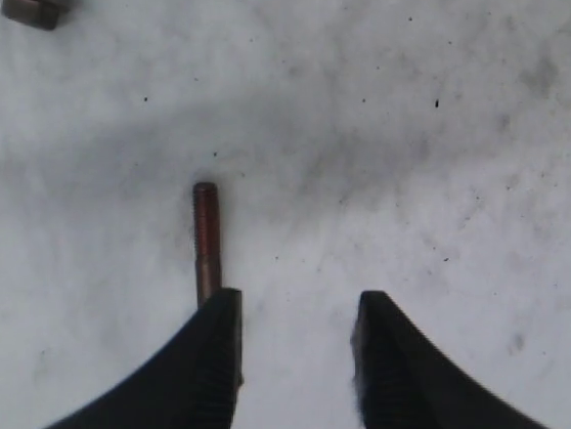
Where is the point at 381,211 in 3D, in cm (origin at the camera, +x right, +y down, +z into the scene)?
(4.2, -0.1, 21.9)

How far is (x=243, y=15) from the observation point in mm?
179

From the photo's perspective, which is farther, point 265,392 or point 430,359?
point 265,392

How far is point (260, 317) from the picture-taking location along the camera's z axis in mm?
217

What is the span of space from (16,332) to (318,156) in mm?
130

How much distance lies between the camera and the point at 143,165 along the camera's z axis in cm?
18.4

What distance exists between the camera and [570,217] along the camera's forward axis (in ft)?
0.824

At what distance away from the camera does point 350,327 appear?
0.762ft

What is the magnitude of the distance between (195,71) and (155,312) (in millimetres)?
95

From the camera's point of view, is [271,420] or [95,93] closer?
[95,93]

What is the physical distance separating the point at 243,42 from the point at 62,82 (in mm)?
63

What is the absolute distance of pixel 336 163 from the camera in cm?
20.6

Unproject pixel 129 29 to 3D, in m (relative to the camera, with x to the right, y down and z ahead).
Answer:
(-0.053, -0.063, 0.170)

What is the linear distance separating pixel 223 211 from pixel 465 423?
0.465ft

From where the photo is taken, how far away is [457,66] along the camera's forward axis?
20.9 cm

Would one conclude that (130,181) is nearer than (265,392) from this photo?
Yes

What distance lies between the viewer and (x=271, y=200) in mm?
203

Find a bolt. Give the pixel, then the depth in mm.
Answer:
(207, 241), 192 mm
